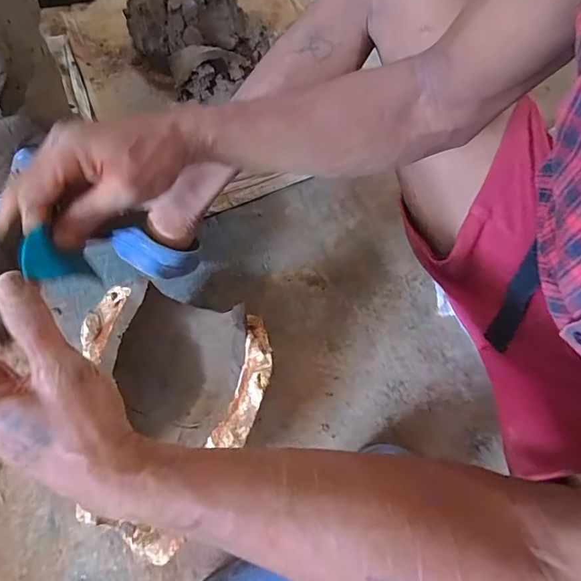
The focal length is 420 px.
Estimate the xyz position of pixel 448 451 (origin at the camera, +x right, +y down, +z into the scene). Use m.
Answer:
(0.165, 0.169, 0.515)

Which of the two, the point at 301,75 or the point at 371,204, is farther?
the point at 371,204

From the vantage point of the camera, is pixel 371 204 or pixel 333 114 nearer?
pixel 333 114

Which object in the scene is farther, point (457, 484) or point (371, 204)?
point (371, 204)

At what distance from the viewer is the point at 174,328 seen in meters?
0.487

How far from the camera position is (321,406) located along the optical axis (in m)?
0.518

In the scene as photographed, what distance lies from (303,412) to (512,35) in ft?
1.333

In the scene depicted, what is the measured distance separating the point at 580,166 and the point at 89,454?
1.077ft

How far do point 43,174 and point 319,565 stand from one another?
0.278 meters

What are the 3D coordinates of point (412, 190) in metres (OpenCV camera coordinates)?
(0.148, -0.130, 0.542)

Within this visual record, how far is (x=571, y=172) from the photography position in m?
0.278

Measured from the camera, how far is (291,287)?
22.38 inches

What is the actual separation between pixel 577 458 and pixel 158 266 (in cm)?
42.7

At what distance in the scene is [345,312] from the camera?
565 mm

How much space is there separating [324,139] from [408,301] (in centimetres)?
30.4

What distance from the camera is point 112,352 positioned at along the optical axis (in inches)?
16.90

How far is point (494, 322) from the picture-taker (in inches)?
18.30

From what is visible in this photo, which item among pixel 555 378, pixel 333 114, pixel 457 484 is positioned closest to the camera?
pixel 457 484

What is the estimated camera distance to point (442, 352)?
0.557m

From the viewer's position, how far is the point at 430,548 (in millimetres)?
242

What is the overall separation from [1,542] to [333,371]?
0.391m

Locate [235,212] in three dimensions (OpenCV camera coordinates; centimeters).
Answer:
(-8.4, -11.7, 60.2)

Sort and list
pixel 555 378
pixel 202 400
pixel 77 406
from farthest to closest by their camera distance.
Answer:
pixel 202 400
pixel 555 378
pixel 77 406
